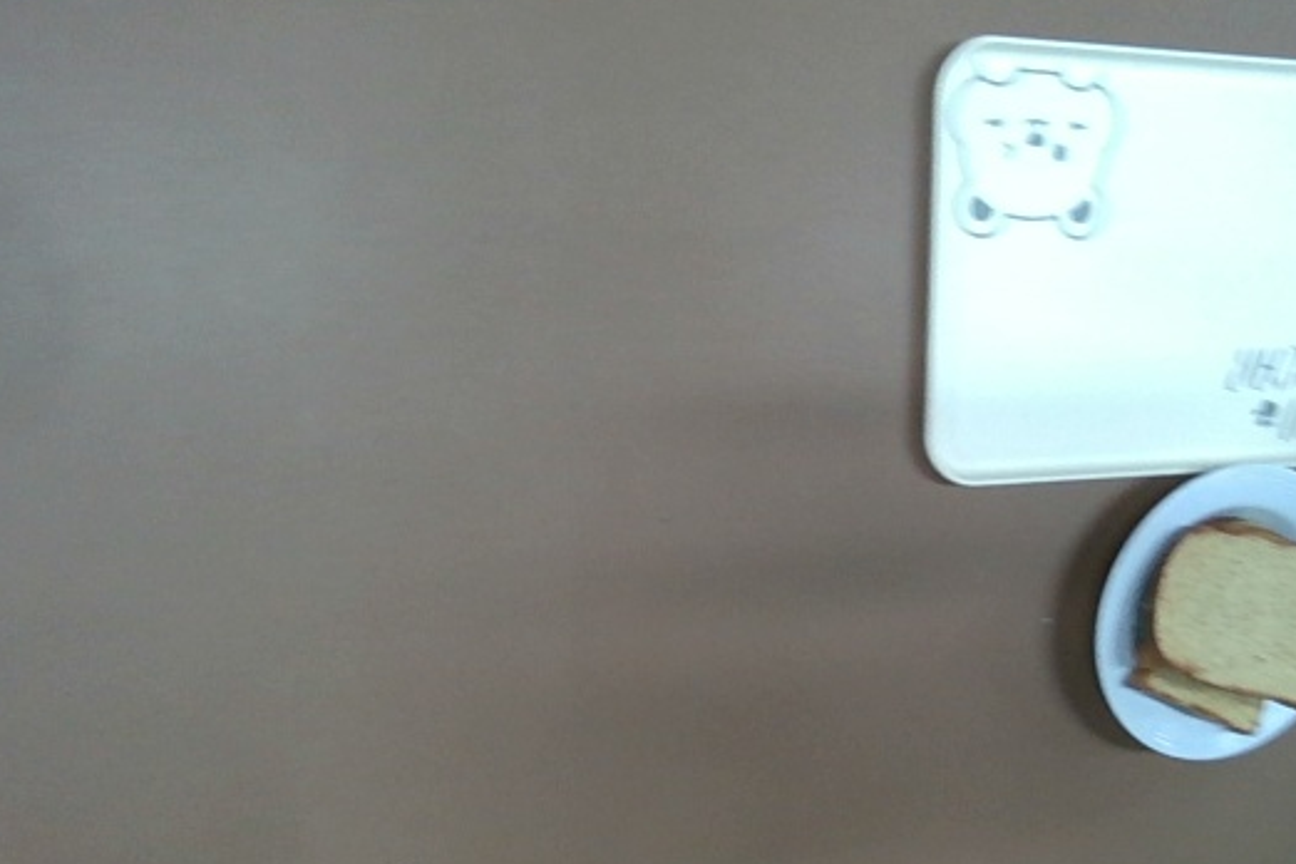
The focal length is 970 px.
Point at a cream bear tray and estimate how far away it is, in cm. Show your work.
Position in the image: (1183, 242)
Edge pixels: (1169, 469), (1196, 55)
Apparent size = √((1196 − 1169)² + (469 − 55)²) = 415 px
Actual size ≈ 26.5 cm
Distance = focal length × actual size ÷ apparent size = 970 × 26.5 ÷ 415 = 61.9 cm
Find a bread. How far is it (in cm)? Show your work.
Position in the image: (1255, 609)
Edge pixels: (1236, 692), (1278, 536)
Apparent size = √((1278 − 1236)² + (692 − 536)²) = 162 px
Actual size ≈ 10.9 cm
Distance = focal length × actual size ÷ apparent size = 970 × 10.9 ÷ 162 = 65.3 cm
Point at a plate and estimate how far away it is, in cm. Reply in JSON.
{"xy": [1277, 497], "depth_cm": 67.2}
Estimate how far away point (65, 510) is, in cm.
49.8
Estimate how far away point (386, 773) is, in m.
0.576
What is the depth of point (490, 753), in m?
0.591
